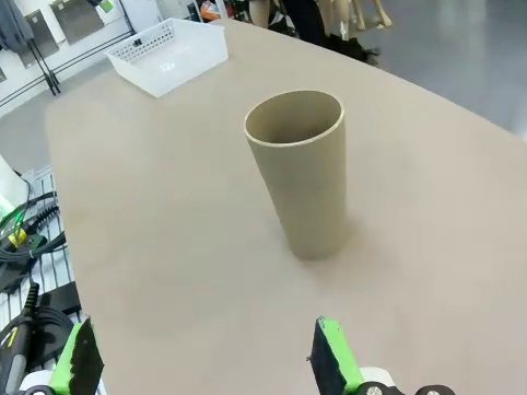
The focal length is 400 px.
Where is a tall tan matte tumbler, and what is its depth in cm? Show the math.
Position in the image: (308, 181)
Edges: (262, 176), (344, 174)
Span in pixels = √((344 - 262)² + (176 - 174)²) = 82 px
True span ≈ 7.3 cm
Depth = focal length × true span / span in pixels = 400 × 7.3 / 82 = 35.6 cm
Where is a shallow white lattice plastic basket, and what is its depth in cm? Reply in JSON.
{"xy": [174, 62], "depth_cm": 78.5}
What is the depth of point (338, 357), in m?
0.103
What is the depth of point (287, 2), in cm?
194.3
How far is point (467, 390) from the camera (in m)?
0.254
